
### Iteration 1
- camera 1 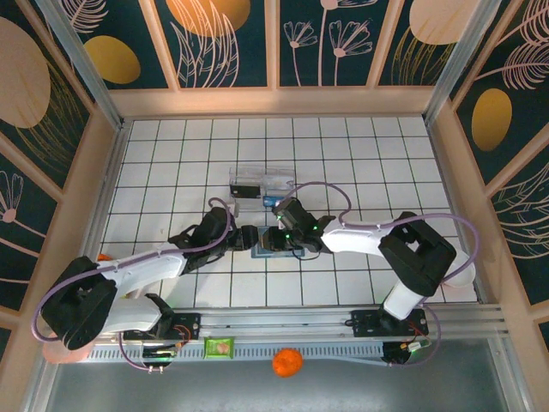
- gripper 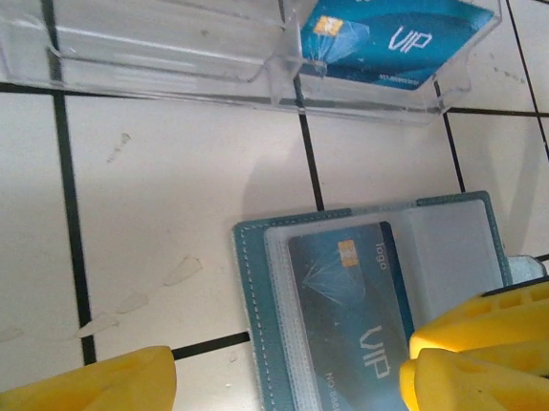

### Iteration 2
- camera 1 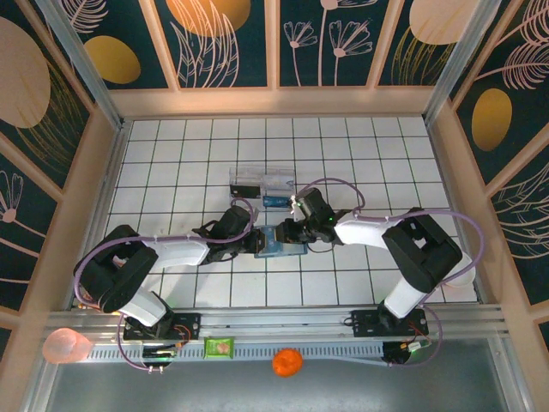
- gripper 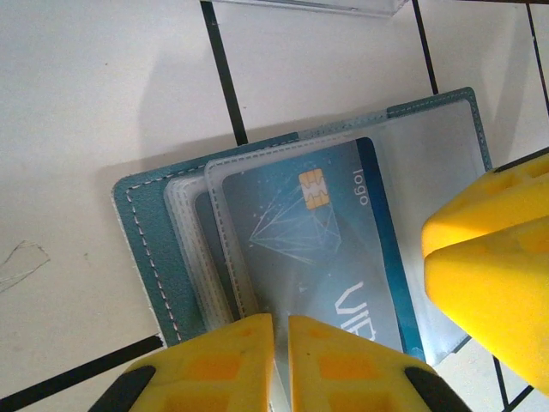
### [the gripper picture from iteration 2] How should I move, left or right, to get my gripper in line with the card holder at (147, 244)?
left

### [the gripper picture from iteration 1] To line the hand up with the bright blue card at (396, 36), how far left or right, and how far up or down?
right 1.8in, up 2.9in

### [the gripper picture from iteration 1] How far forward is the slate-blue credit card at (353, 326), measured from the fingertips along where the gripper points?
2.2in

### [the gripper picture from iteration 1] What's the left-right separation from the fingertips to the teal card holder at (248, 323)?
left 0.7in

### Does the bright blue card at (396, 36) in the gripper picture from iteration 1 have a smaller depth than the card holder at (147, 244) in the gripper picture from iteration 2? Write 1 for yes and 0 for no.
0

